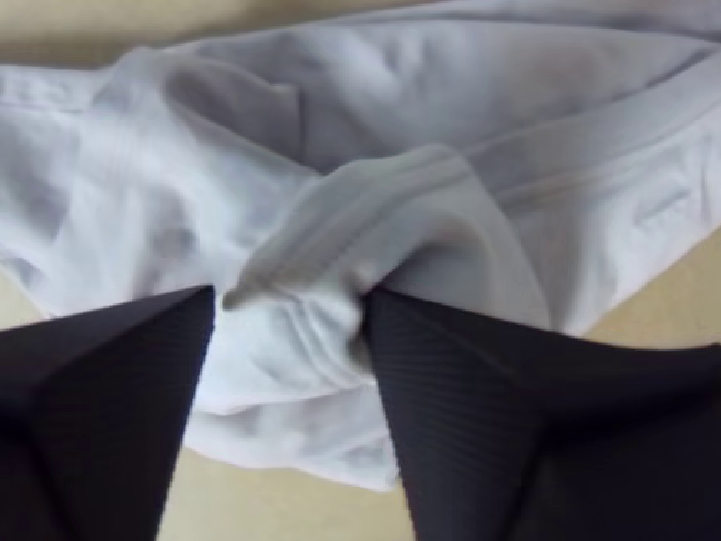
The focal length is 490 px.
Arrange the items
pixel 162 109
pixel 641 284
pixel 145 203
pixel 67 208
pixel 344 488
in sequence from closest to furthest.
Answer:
pixel 162 109
pixel 145 203
pixel 67 208
pixel 641 284
pixel 344 488

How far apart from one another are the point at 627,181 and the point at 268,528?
278mm

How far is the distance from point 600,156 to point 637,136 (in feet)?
0.064

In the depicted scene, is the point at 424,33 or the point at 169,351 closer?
the point at 169,351

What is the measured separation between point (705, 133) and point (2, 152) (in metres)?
0.300

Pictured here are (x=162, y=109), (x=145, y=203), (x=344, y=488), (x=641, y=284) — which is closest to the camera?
(x=162, y=109)

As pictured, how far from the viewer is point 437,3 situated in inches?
6.83

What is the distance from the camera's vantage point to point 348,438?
8.07 inches

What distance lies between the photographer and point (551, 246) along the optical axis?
0.617 feet

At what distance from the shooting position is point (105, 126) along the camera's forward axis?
0.134m

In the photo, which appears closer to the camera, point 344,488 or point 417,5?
point 417,5

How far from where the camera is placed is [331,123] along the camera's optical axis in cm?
17.6

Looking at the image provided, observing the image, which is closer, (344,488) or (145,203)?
(145,203)

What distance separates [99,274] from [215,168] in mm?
67

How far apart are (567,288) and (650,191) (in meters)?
0.054

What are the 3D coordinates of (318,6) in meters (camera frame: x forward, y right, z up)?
(0.174, -0.015, 0.104)

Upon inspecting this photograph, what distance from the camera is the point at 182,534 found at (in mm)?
288

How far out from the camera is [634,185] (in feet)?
0.588

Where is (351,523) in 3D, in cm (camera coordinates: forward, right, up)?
(28.0, 0.0, -16.0)

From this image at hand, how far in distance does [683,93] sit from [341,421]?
0.196 m

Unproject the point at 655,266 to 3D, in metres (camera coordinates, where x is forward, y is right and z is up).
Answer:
(0.190, 0.131, -0.005)

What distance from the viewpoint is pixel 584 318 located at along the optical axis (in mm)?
194

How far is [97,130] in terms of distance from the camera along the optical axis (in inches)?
5.33
